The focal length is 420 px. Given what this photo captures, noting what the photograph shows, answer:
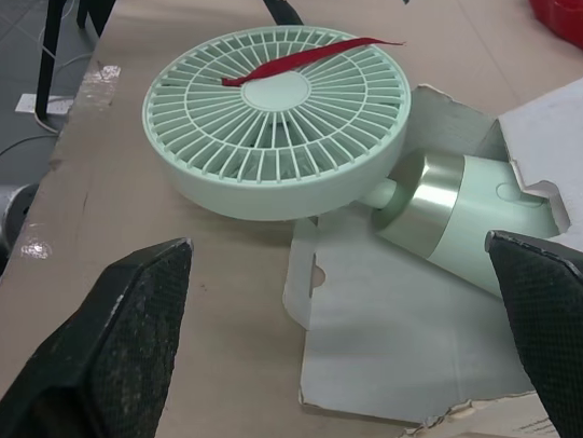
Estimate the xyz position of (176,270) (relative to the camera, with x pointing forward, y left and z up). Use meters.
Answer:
(0.090, 0.024, -0.011)

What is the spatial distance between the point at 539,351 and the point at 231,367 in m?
0.160

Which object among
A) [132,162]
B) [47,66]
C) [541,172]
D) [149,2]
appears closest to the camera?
[541,172]

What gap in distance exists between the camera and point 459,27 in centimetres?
47.2

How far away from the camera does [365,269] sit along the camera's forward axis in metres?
0.256

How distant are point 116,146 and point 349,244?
172mm

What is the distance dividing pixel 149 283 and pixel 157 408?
0.073ft

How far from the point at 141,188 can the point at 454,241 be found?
19.0 centimetres

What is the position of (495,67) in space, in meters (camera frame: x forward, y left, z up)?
(0.431, -0.215, 0.160)

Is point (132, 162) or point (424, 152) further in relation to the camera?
point (132, 162)

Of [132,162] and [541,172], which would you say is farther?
[132,162]

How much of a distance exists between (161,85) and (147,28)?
0.197 metres

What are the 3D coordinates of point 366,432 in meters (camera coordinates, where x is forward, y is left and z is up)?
(0.200, -0.036, -0.101)

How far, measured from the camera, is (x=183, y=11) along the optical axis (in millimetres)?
409

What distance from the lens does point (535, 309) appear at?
0.261ft

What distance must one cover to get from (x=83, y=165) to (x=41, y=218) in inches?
1.80

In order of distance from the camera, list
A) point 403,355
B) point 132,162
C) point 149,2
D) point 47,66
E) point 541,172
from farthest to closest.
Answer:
point 47,66
point 149,2
point 132,162
point 403,355
point 541,172

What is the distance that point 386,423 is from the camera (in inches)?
8.00

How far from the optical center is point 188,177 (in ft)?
0.613

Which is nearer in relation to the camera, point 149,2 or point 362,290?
point 362,290

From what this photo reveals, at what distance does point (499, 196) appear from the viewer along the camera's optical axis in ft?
0.658

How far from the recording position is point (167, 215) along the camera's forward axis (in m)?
0.262

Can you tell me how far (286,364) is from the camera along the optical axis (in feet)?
0.704
